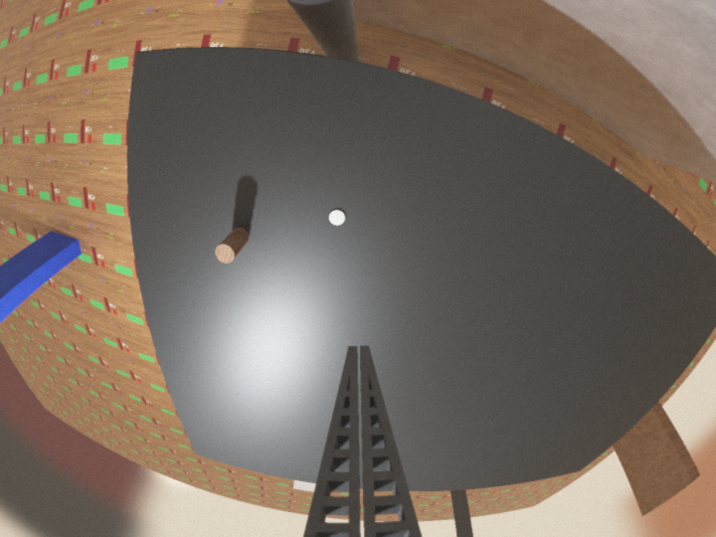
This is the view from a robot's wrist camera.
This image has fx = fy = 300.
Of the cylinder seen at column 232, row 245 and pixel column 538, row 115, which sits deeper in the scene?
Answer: pixel column 538, row 115
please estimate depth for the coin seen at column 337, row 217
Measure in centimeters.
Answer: approximately 35.2 cm
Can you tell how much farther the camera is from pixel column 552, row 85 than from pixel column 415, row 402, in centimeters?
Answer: approximately 22.3 cm
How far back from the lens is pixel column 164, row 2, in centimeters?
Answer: approximately 66.2 cm
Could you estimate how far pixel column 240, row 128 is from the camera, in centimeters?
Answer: approximately 30.1 cm
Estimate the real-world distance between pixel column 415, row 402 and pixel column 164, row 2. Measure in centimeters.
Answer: approximately 156.8 cm
